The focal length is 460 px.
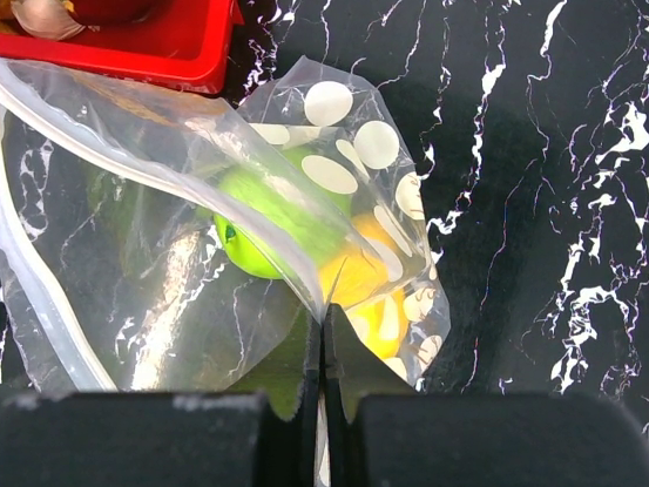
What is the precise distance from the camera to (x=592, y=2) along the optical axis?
379mm

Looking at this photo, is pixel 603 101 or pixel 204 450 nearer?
pixel 204 450

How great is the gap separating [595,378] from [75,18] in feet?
1.62

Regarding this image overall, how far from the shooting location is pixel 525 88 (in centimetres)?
37.8

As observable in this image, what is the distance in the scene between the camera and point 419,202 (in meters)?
0.37

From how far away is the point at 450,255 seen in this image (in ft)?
1.23

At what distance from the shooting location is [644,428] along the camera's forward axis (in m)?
0.37

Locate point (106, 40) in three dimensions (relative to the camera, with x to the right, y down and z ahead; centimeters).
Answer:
(-17.9, -16.6, 37.8)

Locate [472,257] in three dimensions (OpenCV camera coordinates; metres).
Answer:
(0.121, 0.012, 0.375)

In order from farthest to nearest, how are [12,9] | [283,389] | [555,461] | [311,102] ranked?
[12,9]
[311,102]
[283,389]
[555,461]

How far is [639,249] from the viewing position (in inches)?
14.66

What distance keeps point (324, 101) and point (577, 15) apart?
0.25m

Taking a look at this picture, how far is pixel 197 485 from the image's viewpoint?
0.03m

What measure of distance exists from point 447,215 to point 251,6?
9.34 inches

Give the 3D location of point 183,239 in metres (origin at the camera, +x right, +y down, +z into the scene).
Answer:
(-0.075, -0.002, 0.246)

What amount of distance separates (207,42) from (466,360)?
307mm

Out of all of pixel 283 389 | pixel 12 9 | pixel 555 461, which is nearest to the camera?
pixel 555 461

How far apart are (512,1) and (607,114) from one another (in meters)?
0.12

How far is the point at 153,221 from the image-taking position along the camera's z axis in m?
0.24

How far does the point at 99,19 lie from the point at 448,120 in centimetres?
28.0

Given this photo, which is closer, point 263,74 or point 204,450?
point 204,450

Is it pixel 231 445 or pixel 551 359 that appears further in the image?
pixel 551 359

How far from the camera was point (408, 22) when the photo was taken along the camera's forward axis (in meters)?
0.38
